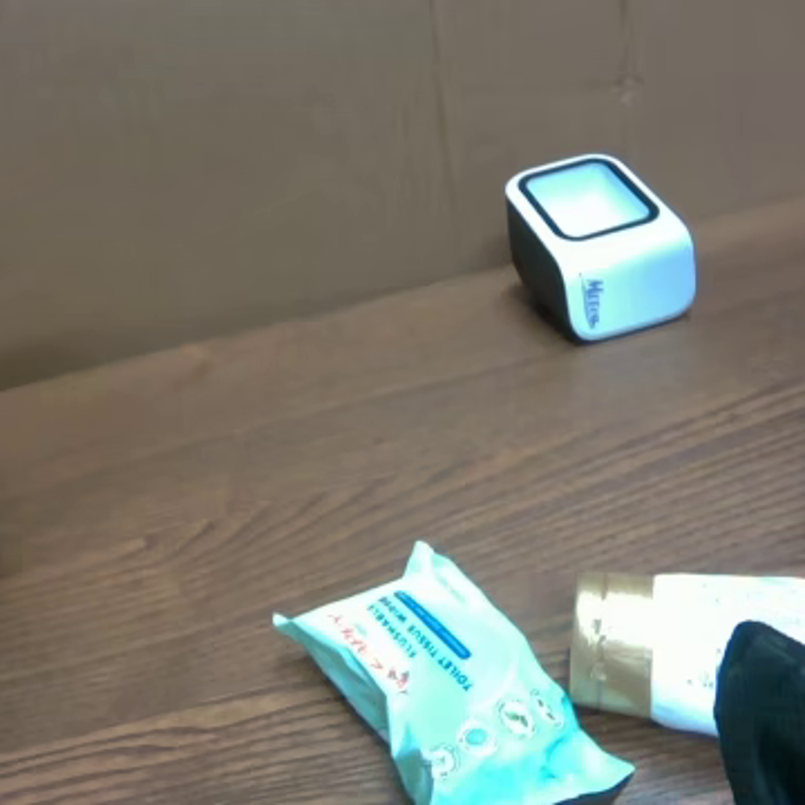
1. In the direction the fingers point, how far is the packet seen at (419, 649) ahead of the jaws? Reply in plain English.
Depth-wise, along the approach, the packet seen at (419, 649) lies in front of the fingers by 12.5 centimeters.
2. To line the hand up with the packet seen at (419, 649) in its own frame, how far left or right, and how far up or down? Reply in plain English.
Aligning the claw with the packet seen at (419, 649) in gripper coordinates takes 3.4 centimeters to the right and 12.1 centimeters down.
